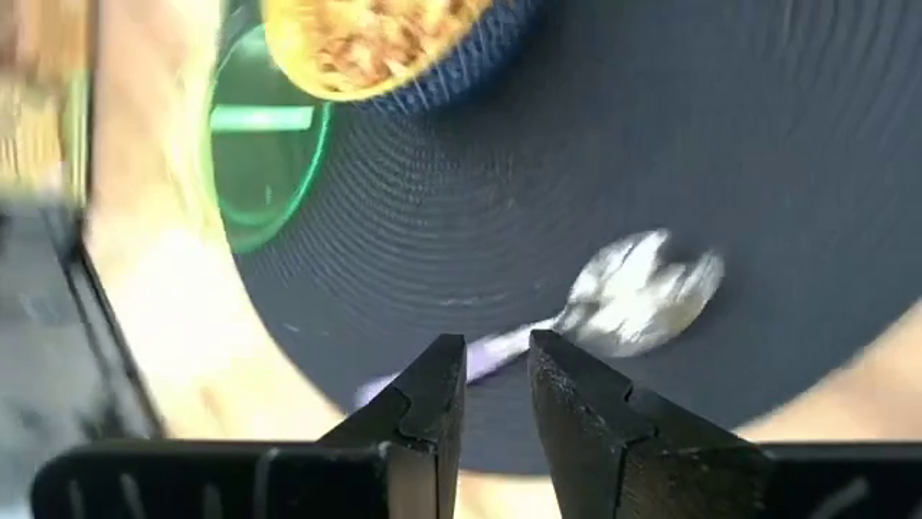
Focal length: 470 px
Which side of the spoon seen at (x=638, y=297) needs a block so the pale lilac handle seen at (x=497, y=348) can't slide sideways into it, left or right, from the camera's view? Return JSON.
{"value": "left"}
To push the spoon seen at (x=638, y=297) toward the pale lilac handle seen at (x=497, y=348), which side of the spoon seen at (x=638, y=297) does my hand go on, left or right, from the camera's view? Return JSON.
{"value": "right"}
